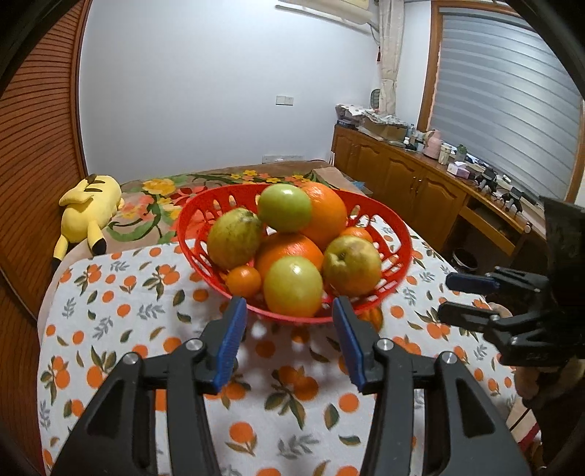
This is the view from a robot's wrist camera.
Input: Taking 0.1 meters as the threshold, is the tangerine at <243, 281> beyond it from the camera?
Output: Yep.
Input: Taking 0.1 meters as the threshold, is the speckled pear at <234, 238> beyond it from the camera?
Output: Yep.
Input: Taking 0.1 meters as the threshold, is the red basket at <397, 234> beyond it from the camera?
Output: Yep.
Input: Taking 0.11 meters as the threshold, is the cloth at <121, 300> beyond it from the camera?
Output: Yep.
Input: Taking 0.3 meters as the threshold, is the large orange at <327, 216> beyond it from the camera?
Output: Nope.
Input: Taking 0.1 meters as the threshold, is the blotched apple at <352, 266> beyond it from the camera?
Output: Yep.
